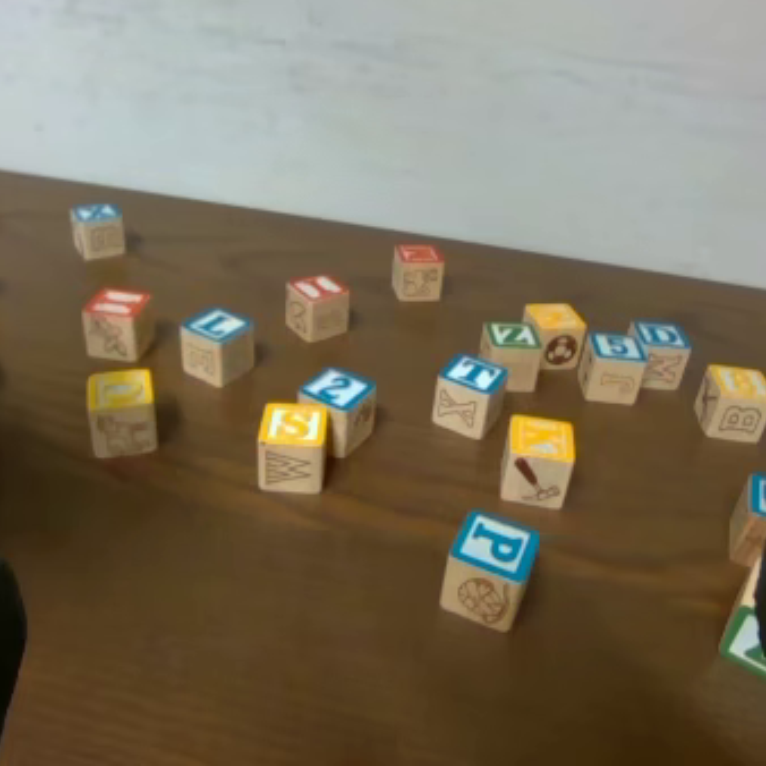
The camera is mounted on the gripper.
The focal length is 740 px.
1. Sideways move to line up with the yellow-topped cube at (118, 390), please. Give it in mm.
131 to the left
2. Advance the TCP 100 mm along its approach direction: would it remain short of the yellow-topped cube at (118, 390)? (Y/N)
Y
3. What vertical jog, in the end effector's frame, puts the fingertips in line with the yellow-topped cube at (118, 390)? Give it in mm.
91 down
